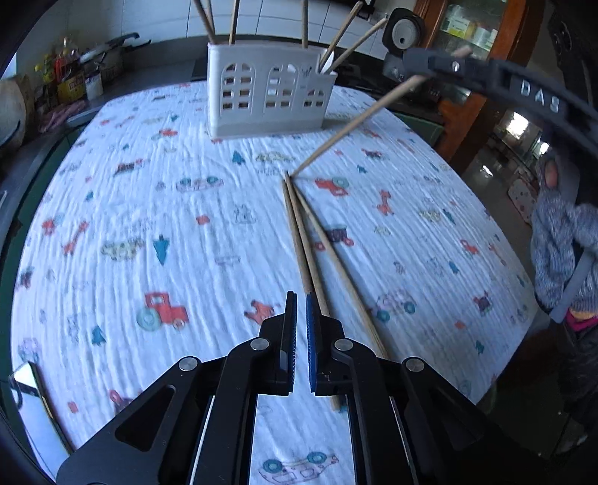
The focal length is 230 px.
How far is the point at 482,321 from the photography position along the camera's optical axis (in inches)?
8.03

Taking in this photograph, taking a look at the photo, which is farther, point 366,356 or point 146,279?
point 146,279

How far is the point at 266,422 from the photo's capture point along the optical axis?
122 mm

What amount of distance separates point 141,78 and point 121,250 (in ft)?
2.63

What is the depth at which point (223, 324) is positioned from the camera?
160 mm

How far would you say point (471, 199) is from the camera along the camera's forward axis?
367 millimetres

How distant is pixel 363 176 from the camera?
307mm

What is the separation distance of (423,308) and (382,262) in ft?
0.21

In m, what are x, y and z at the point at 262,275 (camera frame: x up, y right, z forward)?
(-0.029, -0.033, 0.192)

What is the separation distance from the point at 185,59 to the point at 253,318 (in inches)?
44.97

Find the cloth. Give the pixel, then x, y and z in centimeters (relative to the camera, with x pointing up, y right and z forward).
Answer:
[149,208], at (3.5, -16.2, 20.6)

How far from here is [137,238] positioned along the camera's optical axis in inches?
7.23

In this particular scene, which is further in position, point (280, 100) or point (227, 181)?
point (280, 100)

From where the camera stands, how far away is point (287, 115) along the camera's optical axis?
0.31 m

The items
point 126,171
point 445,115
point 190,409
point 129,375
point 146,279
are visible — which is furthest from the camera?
point 445,115

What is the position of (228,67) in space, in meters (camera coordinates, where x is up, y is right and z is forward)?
(0.216, -0.091, 0.215)

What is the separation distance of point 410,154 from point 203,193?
385 millimetres

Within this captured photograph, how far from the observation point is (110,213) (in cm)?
19.1
